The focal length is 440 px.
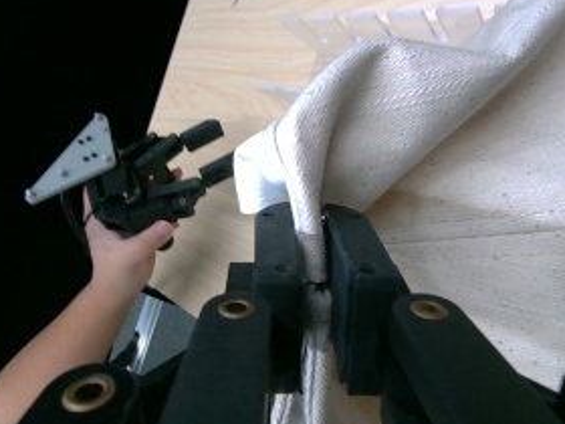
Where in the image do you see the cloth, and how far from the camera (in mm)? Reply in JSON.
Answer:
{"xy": [539, 202], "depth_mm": 151}

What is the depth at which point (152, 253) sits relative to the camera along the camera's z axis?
1.334ft

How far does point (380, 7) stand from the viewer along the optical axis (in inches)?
16.13

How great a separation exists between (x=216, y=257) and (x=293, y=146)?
0.403m

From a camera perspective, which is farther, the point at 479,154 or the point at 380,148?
the point at 479,154

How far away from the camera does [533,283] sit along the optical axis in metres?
0.151

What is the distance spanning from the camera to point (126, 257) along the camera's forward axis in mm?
399

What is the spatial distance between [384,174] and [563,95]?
0.233 feet

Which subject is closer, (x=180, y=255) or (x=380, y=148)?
(x=380, y=148)

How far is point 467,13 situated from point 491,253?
0.206 metres

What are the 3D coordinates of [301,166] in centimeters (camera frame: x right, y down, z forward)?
(0.4, -1.0, 9.8)

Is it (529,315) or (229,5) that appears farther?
(229,5)

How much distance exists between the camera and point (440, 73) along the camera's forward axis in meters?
0.114

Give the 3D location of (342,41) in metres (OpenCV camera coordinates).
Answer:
(0.054, -0.155, 0.398)

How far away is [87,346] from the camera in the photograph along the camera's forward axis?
434 mm

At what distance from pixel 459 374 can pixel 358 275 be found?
24 millimetres

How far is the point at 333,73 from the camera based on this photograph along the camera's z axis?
10.6cm

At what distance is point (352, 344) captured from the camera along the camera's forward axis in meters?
0.081
